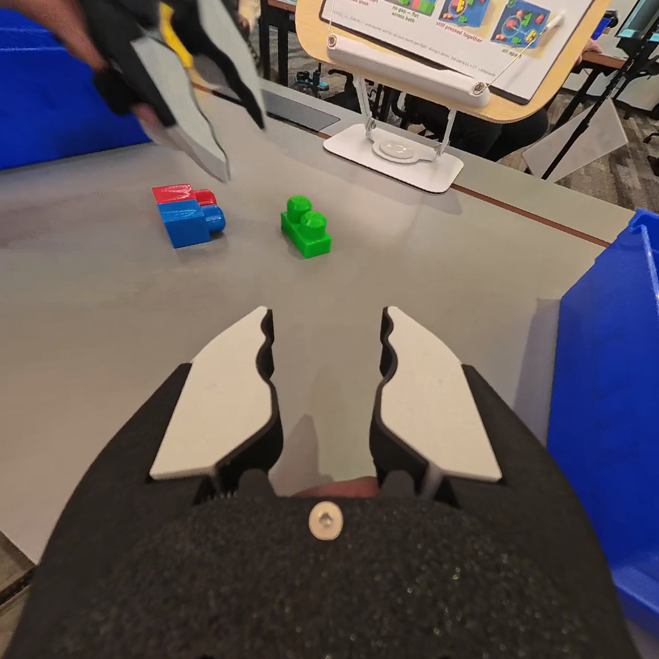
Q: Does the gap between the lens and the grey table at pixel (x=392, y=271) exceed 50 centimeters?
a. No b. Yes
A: a
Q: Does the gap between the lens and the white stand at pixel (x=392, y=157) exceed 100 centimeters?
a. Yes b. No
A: b
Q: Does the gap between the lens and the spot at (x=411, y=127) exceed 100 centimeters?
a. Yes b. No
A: a
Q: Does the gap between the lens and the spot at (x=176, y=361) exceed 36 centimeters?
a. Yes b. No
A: b
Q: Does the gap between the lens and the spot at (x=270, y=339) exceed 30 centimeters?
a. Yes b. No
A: b
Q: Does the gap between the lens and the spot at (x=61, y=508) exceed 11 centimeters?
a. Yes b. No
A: a
